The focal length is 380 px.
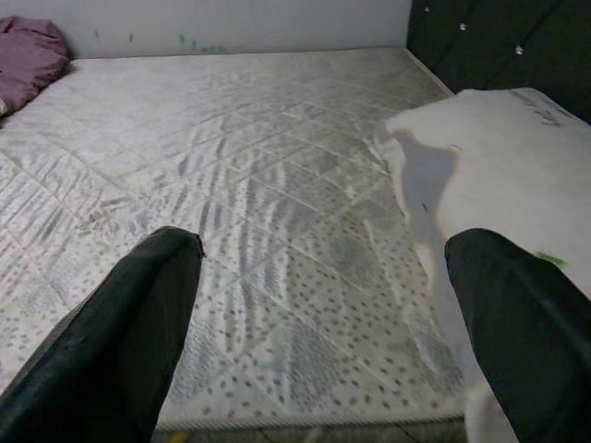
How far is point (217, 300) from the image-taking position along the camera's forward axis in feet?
1.682

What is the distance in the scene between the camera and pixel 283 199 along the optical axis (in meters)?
0.690

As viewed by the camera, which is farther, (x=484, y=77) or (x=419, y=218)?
(x=484, y=77)

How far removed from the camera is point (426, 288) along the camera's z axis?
1.742ft

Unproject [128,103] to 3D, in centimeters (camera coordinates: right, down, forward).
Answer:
(-47.0, -32.0, 104.7)

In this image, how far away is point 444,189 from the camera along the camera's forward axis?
515 mm

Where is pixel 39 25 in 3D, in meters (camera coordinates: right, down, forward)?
(-0.883, -0.661, 1.286)

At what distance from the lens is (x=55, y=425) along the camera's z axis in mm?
48

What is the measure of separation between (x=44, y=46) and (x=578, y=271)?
1543mm

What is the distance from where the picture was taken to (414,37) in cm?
129.5

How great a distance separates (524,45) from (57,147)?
103.7 cm

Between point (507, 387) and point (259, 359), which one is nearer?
point (507, 387)

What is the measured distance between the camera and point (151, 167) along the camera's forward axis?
2.569ft

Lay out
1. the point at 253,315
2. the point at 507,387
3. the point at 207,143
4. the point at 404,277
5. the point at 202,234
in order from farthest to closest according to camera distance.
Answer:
the point at 207,143 > the point at 202,234 > the point at 404,277 > the point at 253,315 > the point at 507,387

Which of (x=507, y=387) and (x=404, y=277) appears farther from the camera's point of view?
(x=404, y=277)

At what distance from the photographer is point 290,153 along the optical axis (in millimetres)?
819

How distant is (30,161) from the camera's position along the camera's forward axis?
0.816 meters

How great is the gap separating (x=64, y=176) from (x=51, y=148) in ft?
0.502

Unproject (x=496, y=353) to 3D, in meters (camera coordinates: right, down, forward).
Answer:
(0.043, 0.029, 0.081)

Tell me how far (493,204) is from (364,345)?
0.231 metres

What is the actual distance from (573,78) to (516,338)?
765 mm

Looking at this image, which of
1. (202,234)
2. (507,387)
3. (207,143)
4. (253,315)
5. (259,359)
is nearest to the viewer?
(507,387)

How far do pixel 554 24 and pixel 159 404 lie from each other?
0.877 m
